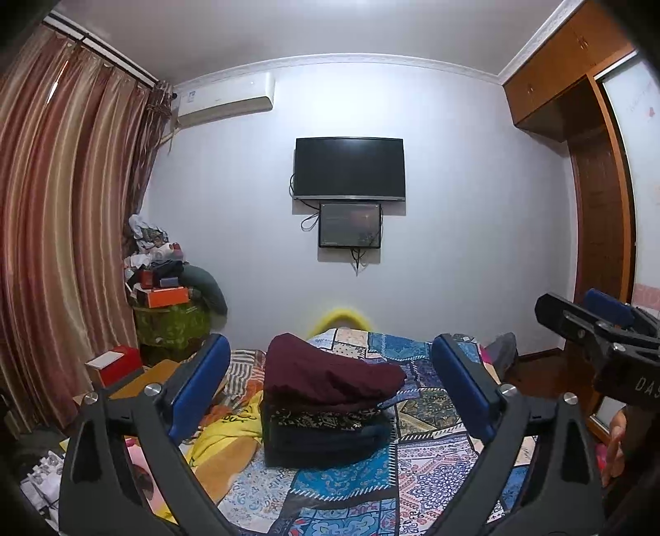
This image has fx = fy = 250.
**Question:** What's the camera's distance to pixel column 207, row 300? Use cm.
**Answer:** 161 centimeters

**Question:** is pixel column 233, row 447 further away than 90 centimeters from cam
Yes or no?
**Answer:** no

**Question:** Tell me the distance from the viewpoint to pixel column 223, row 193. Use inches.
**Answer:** 66 inches

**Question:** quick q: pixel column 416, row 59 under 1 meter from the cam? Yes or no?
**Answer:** no

